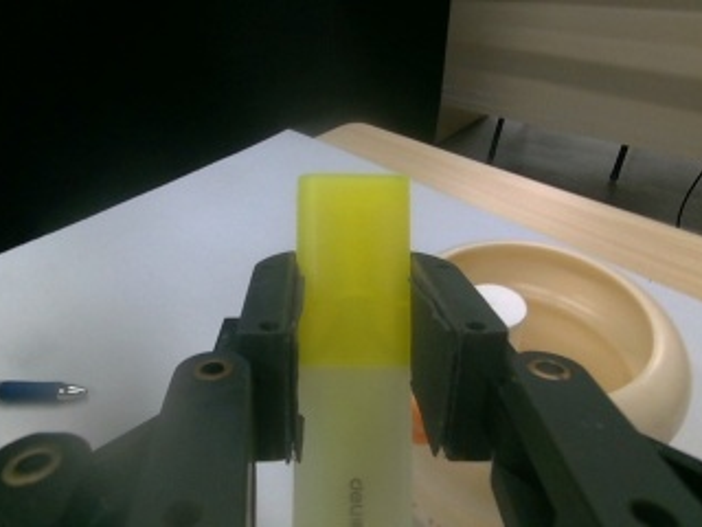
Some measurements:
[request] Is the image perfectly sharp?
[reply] No, it looks somewhat soft and hazy.
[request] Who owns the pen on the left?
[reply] The photo can't tell me who owns it.
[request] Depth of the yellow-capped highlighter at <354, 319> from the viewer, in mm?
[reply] 86 mm
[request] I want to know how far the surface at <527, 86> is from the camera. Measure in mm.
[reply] 1453 mm
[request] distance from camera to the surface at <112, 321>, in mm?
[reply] 323 mm
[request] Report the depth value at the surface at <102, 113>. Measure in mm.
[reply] 781 mm
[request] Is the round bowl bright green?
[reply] No, it's cream-beige.
